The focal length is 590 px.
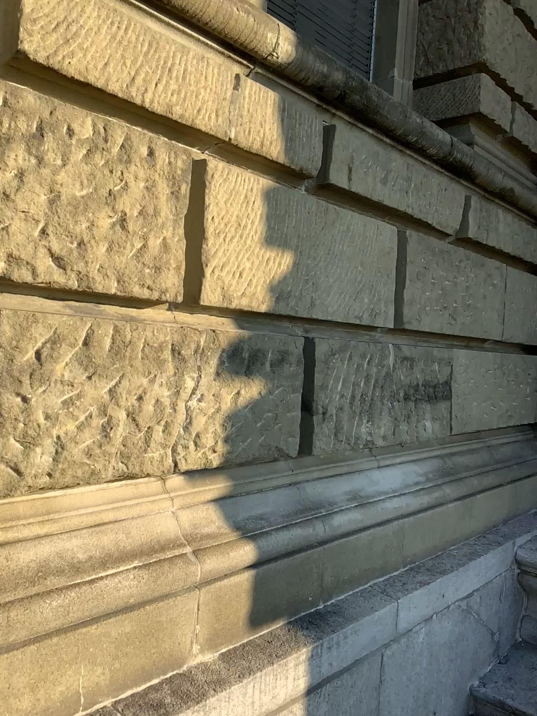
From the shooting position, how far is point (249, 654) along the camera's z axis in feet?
5.71

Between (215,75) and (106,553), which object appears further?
(215,75)

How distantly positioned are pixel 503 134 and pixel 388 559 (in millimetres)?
2545

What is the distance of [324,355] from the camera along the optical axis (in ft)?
7.42

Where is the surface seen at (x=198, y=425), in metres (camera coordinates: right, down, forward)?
(-0.21, 0.23, 1.79)

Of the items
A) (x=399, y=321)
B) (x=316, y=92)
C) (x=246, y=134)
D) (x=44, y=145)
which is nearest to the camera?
(x=44, y=145)

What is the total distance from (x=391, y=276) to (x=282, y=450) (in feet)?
3.13

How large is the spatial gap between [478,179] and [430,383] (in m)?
1.11

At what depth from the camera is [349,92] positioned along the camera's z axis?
2.24 metres

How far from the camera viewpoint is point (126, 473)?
5.36ft

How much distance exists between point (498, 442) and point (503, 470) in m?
0.19

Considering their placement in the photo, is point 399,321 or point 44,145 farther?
point 399,321

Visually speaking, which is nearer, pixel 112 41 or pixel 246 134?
pixel 112 41

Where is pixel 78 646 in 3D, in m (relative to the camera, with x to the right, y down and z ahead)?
(-0.46, 0.71, 1.43)

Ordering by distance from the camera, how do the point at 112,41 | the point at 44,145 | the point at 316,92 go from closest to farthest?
the point at 44,145, the point at 112,41, the point at 316,92

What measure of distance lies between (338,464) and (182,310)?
1011 mm

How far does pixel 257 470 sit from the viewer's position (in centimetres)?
210

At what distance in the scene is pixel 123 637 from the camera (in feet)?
4.99

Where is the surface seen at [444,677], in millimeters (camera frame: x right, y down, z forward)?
(788, 1452, 2643)

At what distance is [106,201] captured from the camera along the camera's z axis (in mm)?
1521

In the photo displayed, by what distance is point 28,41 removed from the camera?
4.41ft

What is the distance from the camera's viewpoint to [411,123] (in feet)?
8.42

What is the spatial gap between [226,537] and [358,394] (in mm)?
857
